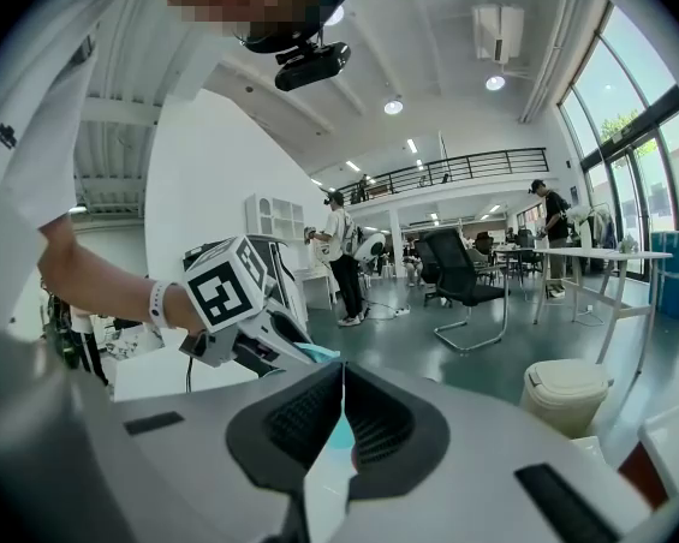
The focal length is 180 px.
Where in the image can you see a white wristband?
(159,303)

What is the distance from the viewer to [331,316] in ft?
8.489

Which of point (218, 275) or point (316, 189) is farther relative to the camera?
point (316, 189)

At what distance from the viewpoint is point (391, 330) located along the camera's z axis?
1822mm

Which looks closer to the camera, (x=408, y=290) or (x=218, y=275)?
(x=218, y=275)

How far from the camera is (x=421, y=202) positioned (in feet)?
15.825

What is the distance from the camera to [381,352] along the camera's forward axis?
4.678 feet

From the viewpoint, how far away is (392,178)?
5588 mm

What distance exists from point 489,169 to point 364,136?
4250mm

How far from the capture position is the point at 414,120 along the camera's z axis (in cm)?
477.4

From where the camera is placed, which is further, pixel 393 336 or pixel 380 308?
pixel 380 308

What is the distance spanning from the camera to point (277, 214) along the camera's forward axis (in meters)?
2.605

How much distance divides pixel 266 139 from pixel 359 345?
11.308 ft

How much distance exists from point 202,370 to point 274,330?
0.618m

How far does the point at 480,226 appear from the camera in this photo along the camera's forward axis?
5.623 meters

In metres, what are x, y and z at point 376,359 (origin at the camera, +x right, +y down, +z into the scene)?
(0.293, 0.707, 1.338)

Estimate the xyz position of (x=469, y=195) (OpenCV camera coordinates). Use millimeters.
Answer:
(3493, -2108, 4057)

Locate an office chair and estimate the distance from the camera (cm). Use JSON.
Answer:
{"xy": [464, 280], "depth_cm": 121.2}

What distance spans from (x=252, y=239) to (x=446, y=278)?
1.571 meters
